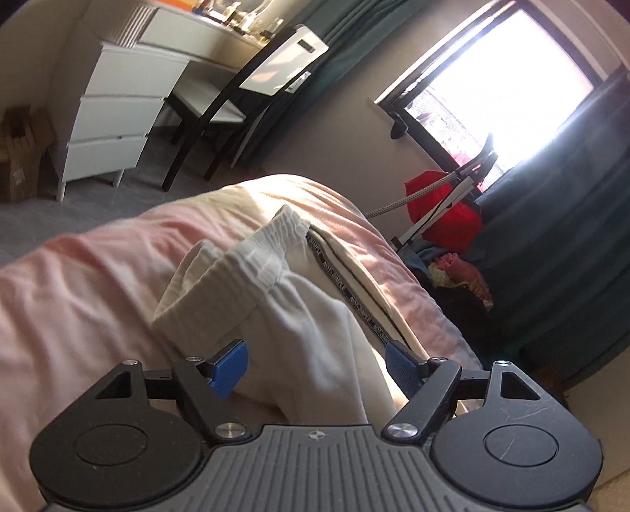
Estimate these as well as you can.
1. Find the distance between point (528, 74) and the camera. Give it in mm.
About 1110mm.
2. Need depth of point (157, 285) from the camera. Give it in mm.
The depth is 227mm.
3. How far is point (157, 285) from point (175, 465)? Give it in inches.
I get 8.4in.
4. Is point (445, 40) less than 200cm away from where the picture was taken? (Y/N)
Y
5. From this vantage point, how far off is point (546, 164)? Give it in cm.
Point (546, 164) sits about 114.4cm away.
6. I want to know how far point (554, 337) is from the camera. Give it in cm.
The depth is 142.3cm.
